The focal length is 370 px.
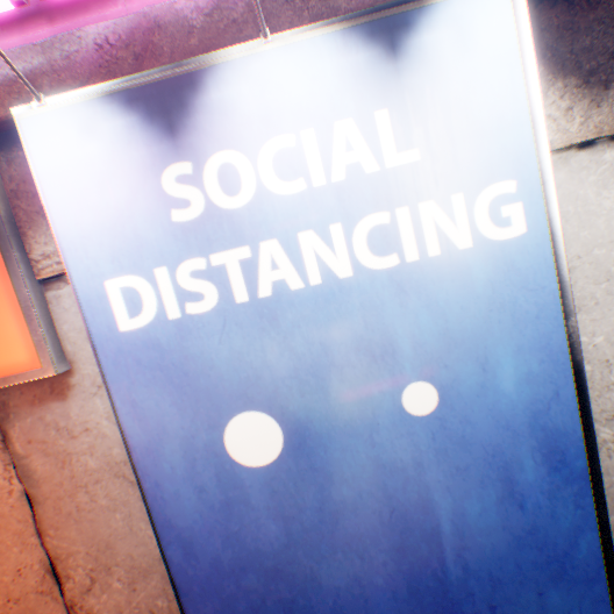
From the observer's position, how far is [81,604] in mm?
3383

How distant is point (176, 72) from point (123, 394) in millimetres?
1801

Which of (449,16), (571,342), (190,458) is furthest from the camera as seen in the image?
(190,458)

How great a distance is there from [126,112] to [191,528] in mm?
2431

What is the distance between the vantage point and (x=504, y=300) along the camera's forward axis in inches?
78.0

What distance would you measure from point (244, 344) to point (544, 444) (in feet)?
5.99

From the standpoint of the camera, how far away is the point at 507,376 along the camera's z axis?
205cm

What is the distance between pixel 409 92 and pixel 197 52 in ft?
4.63

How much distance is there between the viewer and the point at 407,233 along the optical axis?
1.96m

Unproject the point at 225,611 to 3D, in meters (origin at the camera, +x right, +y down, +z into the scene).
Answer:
(-0.51, 1.92, 2.47)

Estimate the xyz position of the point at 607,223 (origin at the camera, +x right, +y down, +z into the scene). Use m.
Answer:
(2.12, -0.59, 2.47)

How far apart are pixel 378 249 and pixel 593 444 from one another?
1707 mm

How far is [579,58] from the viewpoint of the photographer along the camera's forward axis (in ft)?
7.46

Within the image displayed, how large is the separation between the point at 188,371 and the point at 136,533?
1.93 m

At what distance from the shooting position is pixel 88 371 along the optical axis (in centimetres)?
301

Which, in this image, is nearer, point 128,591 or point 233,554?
point 233,554

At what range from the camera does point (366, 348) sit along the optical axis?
2096 mm

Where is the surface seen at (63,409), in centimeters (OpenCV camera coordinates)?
(-190, 80, 308)

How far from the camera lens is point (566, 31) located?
225cm

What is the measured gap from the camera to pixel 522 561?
224 centimetres

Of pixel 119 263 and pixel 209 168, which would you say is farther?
pixel 119 263

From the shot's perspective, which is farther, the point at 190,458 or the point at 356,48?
the point at 190,458

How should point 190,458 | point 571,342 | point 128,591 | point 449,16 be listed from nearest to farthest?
point 449,16, point 571,342, point 190,458, point 128,591
